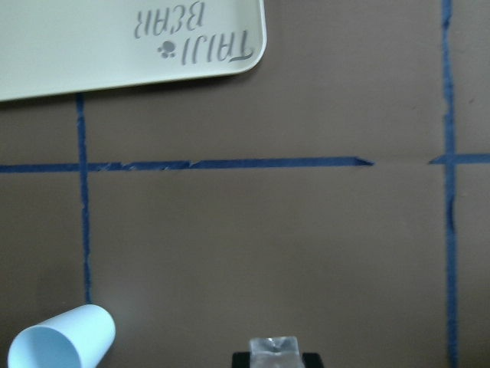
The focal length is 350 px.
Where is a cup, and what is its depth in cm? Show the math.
Position in the image: (73, 339)
Endpoints: (17, 336), (114, 336)
Apparent span = 114 − 17 = 97 px
Physical span ≈ 9.6 cm
Distance from the camera = focal length × physical span / apparent span = 350 × 9.6 / 97 = 34.6 cm
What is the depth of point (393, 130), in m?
0.36
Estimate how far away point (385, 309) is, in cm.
36.6
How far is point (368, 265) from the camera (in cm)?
36.7
